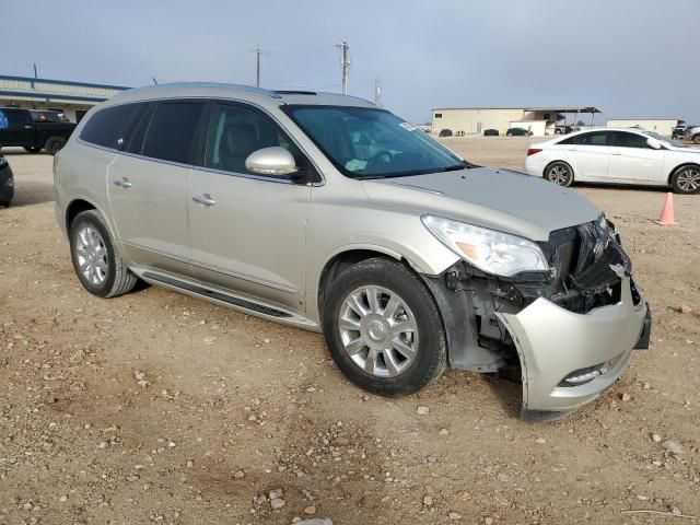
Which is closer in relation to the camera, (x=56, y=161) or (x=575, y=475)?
(x=575, y=475)

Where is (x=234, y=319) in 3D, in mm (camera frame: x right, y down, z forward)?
(-962, 479, 4891)

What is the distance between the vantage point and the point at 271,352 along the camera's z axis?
169 inches

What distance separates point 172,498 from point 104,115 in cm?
386

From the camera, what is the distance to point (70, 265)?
6637mm

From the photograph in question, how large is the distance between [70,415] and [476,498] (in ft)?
7.66

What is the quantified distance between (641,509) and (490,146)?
4284 centimetres

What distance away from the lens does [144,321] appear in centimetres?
493

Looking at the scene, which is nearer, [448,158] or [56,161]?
[448,158]

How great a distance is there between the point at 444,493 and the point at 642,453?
114cm

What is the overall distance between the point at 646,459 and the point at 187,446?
2.40 meters

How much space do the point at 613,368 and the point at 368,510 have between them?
5.30 ft

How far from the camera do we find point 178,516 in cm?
259

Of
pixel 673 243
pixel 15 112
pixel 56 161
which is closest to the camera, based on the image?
pixel 56 161

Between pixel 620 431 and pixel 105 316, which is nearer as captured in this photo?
pixel 620 431

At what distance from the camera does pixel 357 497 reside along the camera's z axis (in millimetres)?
2738

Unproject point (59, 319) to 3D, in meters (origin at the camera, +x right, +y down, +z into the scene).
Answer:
(-2.44, 0.48, 4.93)

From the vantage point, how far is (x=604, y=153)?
44.8 ft

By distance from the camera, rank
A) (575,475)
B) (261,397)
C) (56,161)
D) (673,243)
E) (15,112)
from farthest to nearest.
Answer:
(15,112), (673,243), (56,161), (261,397), (575,475)

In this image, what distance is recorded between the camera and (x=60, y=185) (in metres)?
5.51

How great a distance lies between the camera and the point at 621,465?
298 centimetres

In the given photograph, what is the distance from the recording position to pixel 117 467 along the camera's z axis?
9.63ft

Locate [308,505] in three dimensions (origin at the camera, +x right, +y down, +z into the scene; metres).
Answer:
(-0.19, 1.11, 2.67)
